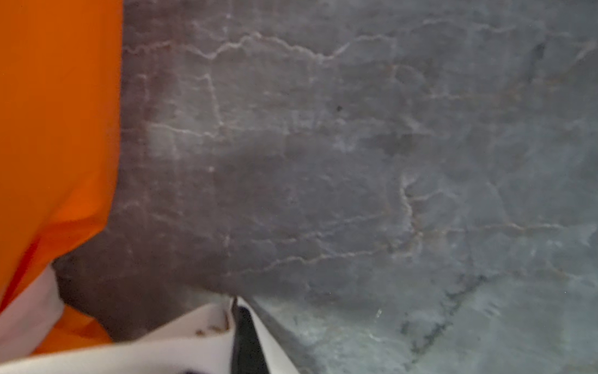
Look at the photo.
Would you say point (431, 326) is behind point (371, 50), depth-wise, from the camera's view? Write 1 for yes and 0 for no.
1
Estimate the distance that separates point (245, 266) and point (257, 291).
0.8cm
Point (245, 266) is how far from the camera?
10.7cm
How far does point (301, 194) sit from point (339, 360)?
5.2cm
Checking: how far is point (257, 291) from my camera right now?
11.1cm
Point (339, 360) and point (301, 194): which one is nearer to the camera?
point (301, 194)
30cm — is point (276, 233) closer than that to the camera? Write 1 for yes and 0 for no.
1
